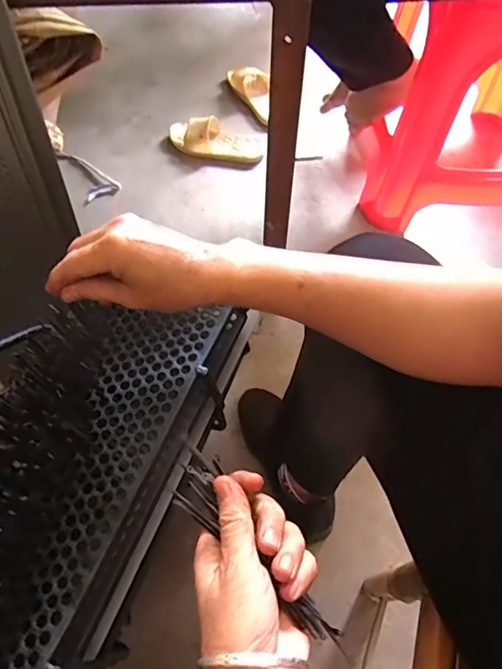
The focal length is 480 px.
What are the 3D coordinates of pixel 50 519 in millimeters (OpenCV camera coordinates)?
(-143, 132, 345)

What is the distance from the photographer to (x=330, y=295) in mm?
336

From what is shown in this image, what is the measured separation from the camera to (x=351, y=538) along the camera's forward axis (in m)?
0.746

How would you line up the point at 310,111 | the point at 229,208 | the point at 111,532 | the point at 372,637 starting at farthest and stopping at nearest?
the point at 310,111 > the point at 229,208 > the point at 372,637 > the point at 111,532

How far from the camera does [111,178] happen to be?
3.627ft

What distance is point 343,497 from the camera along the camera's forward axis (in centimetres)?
76.8

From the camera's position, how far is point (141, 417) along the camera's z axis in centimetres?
38.0

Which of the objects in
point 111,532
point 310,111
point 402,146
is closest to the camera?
point 111,532

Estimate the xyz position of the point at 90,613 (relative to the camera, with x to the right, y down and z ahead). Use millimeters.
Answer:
(-114, 198, 343)

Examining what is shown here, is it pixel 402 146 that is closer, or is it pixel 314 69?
pixel 402 146

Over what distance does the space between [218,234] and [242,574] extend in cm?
86.7

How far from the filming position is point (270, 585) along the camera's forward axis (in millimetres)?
279

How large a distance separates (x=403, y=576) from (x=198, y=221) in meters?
0.793

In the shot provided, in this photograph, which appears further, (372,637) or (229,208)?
(229,208)

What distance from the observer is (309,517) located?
27.60 inches

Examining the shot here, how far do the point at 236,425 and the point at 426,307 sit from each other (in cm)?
53.2

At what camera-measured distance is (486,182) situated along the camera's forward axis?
93.0 cm

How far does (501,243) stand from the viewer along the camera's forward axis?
1.082 metres

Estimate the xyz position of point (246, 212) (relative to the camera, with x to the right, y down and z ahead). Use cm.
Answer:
(-1.1, -27.3, 107.8)

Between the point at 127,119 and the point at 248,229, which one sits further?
the point at 127,119

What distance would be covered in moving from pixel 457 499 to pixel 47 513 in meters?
0.341

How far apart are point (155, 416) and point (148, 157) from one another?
0.924 metres

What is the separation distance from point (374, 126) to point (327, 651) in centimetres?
95.1
